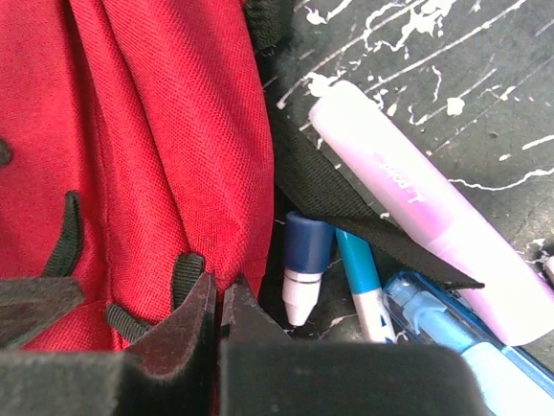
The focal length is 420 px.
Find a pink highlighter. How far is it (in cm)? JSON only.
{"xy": [519, 305], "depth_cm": 13.8}
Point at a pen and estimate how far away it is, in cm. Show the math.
Position in the image: (310, 233)
Endpoints: (284, 267), (324, 270)
Apparent span = √((324 − 284)² + (270 − 267)²) = 40 px
Physical span ≈ 1.7 cm
Depth = focal length × physical span / apparent span = 420 × 1.7 / 40 = 17.9 cm
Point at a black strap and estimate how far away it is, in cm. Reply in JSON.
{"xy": [313, 184], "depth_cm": 18.3}
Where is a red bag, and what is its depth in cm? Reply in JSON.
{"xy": [110, 81], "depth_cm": 14.6}
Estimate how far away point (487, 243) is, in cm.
14.4
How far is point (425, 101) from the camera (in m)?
0.16
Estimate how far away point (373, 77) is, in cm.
17.3
